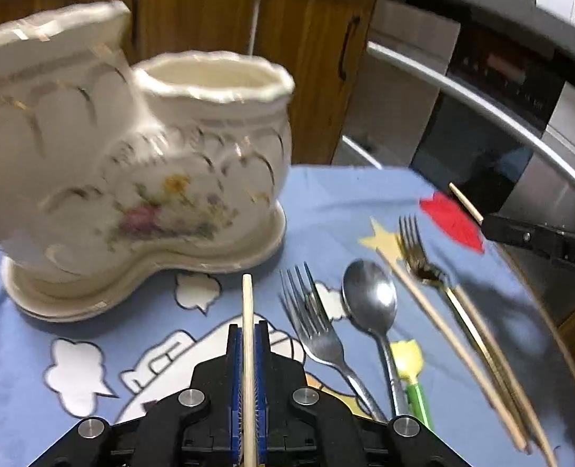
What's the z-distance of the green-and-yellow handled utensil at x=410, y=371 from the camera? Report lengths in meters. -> 0.171
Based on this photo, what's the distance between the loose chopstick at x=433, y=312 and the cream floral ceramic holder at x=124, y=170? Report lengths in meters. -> 0.213
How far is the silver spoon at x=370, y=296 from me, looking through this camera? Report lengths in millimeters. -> 200
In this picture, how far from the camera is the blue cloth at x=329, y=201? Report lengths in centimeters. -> 27.5
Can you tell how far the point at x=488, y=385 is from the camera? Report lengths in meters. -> 0.174
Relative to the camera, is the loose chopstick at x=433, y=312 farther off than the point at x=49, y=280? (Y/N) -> Y
